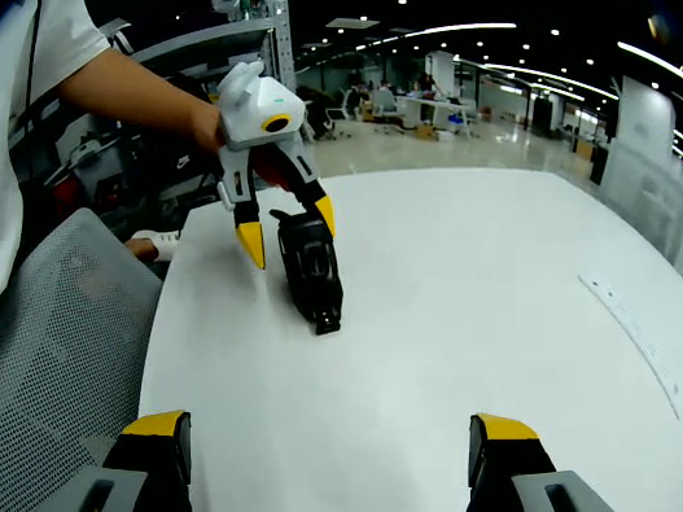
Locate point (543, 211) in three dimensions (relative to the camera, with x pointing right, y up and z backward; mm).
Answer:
(426, 103, -461)

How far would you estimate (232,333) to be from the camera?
0.26m

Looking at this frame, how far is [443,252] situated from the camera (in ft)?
1.16

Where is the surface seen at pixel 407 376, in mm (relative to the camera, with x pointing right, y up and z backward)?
(56, -99, -207)

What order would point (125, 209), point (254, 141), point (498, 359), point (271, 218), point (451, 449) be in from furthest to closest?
1. point (125, 209)
2. point (271, 218)
3. point (254, 141)
4. point (498, 359)
5. point (451, 449)

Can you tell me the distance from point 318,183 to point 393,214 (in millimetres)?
185

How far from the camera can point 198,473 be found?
0.14 m

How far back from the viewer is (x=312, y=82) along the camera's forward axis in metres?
4.82

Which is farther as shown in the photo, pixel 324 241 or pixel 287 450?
pixel 324 241

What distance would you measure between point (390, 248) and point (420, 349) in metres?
0.17

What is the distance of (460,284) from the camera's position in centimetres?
29.6

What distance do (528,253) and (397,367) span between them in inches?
10.96

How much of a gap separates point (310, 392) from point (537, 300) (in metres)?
0.27

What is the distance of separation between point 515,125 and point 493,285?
6068 millimetres

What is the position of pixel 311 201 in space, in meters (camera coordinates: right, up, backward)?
(-0.032, 0.059, -0.294)

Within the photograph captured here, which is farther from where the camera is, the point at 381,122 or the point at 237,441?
the point at 381,122

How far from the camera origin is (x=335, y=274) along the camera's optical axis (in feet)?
0.85

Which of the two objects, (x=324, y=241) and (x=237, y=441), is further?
(x=324, y=241)

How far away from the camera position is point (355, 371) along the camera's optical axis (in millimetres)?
217

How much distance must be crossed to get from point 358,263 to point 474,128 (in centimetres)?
526.6

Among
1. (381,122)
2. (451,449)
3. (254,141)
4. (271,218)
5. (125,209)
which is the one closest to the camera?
(451,449)

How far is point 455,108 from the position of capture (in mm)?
3898

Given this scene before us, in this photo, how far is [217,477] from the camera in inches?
5.30
